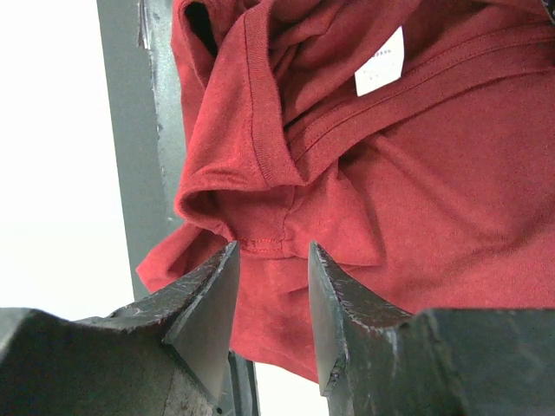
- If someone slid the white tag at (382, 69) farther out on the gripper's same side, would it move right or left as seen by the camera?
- right
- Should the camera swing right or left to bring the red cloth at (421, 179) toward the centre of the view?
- right
